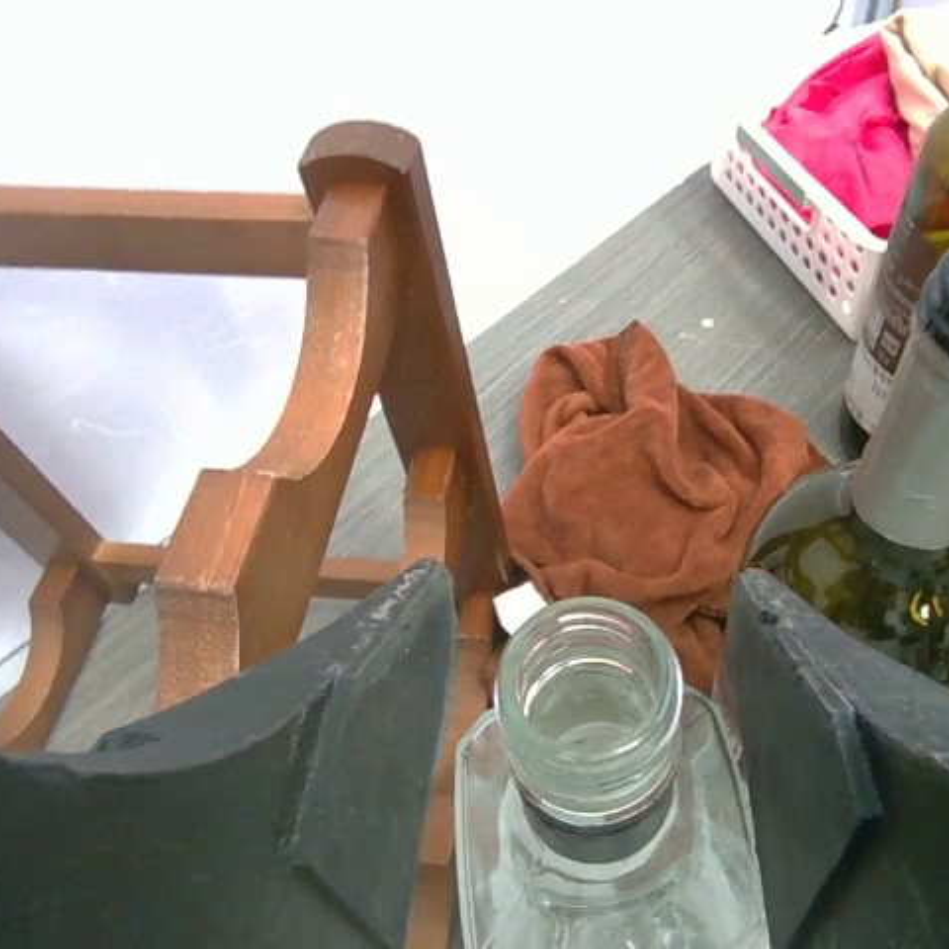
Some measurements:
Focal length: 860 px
### If the dark bottle at pixel (878, 544) gets towed away from the middle of the image, which side goes first, left or right?
right

### Is the orange cloth at pixel (663, 463)'s pixel x-coordinate less than half the image width?
no

